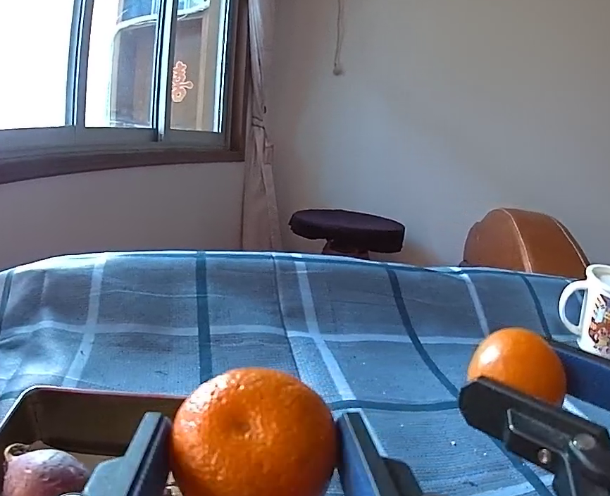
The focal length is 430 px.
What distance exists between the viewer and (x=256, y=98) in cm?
236.4

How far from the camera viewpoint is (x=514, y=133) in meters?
2.284

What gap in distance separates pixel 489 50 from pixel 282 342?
253.0 cm

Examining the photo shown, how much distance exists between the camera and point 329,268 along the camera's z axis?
1.513ft

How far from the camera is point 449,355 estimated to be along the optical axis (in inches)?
15.83

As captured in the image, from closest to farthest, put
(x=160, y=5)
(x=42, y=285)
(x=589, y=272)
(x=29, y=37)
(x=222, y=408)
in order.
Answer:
(x=222, y=408) → (x=42, y=285) → (x=589, y=272) → (x=29, y=37) → (x=160, y=5)

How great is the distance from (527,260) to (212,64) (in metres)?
1.855

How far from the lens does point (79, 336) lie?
336 millimetres

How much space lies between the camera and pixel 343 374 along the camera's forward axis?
337 millimetres

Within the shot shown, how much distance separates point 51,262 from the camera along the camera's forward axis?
1.291 feet

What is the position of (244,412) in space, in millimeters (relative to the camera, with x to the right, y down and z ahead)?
(-15, 41, 101)

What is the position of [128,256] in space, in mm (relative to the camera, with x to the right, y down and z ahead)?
(-182, 6, 421)

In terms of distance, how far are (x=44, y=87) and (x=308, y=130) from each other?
1697 millimetres

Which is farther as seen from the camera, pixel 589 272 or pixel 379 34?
pixel 379 34

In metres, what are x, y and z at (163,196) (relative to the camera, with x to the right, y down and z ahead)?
(-0.599, -0.230, 1.770)

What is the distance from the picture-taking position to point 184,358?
0.338 meters

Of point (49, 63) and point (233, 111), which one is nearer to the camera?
point (49, 63)

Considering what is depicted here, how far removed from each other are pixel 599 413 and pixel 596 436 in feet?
1.015

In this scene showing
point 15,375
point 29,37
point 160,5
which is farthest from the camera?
point 160,5

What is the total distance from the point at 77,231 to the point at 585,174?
2.647 m

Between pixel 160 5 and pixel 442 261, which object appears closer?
pixel 160 5

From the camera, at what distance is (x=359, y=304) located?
1.438 feet

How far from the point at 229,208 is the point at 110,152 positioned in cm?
102.5
